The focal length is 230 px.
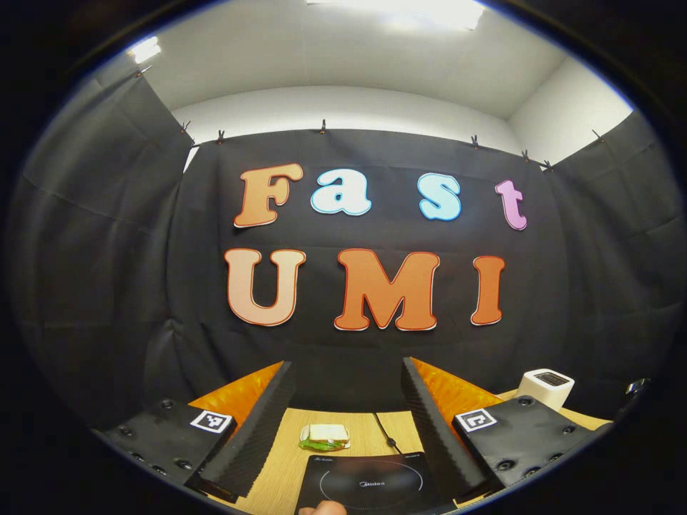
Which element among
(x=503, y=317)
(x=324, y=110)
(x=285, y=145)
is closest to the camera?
(x=503, y=317)

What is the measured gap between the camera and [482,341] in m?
0.642

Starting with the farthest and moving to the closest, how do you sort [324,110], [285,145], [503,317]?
[324,110] → [285,145] → [503,317]

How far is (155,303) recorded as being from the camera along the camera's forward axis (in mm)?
604

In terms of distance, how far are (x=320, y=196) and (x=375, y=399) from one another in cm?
87.7

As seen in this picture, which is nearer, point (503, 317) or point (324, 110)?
point (503, 317)

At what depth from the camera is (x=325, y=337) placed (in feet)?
2.365

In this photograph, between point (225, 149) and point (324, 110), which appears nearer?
point (225, 149)

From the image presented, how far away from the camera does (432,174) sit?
813 mm

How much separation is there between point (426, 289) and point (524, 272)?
407 mm

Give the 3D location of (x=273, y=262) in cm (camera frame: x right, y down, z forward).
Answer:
(-24.5, 2.1, 77.6)

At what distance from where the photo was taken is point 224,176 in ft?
2.903

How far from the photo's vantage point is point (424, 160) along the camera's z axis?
83.5cm

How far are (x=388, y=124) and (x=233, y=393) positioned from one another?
7.193 ft

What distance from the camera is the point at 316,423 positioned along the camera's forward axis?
0.557 m

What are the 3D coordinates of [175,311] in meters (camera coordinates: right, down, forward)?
(-0.637, 0.232, 0.675)

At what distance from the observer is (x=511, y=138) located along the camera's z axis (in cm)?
167.7

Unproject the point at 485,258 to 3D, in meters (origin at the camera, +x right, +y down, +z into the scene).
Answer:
(0.502, 0.004, 0.698)

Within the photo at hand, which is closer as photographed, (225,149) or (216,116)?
(225,149)

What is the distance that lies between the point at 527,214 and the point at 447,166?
44.1 cm

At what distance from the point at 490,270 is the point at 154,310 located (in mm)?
1211

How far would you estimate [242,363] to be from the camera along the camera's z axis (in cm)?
72.1

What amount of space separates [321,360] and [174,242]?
2.534ft
